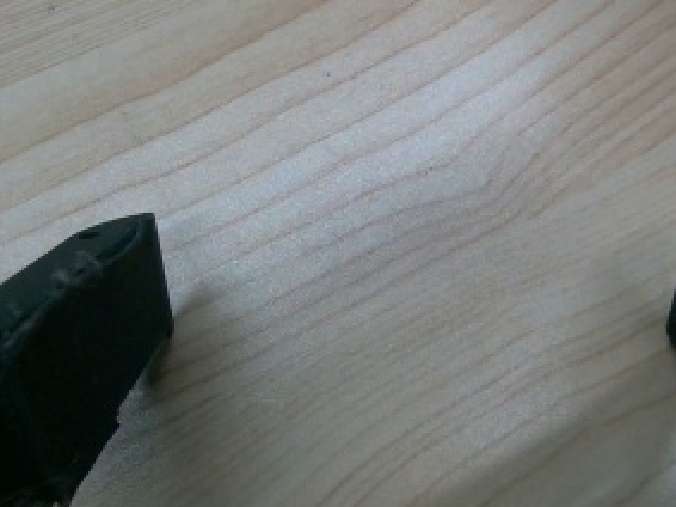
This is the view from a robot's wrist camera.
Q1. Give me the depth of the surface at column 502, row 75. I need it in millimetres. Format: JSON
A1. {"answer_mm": 113}

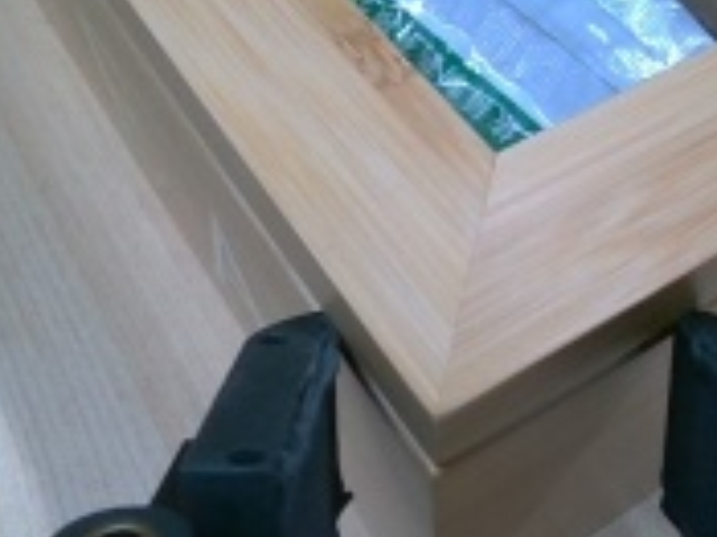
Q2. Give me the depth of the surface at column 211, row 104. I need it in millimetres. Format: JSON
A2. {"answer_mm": 94}

